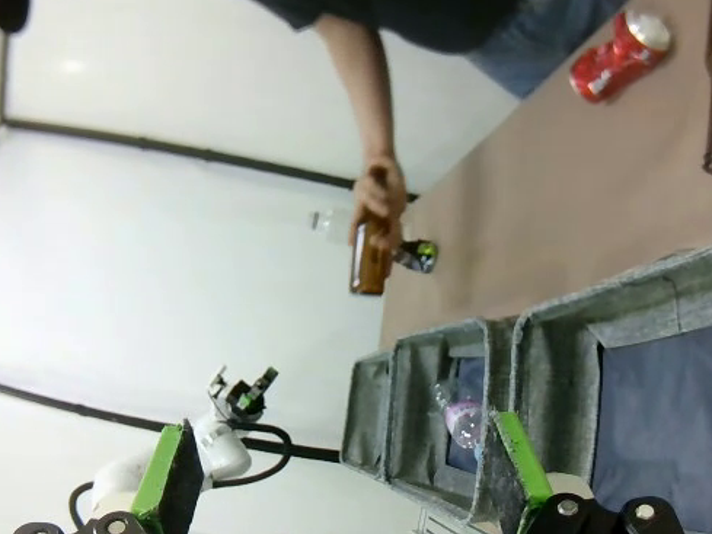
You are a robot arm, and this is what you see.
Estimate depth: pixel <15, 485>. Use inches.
Around 57.1 inches.

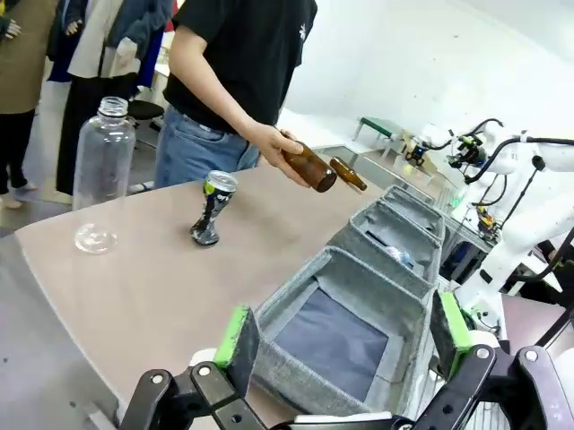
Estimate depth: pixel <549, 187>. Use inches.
Around 105.5 inches.

